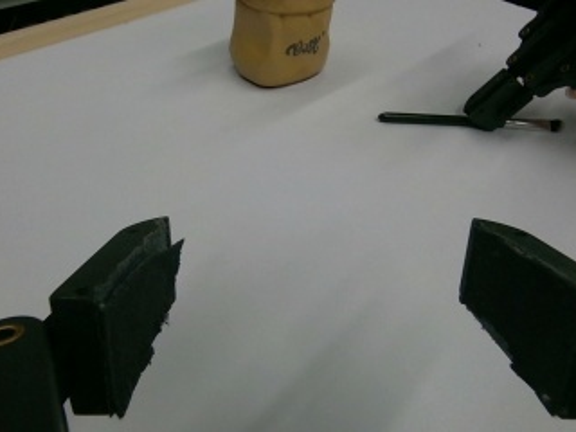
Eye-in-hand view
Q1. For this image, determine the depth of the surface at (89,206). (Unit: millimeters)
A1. 231 mm

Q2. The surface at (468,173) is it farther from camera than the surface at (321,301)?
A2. yes

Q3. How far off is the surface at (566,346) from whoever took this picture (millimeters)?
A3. 69 mm

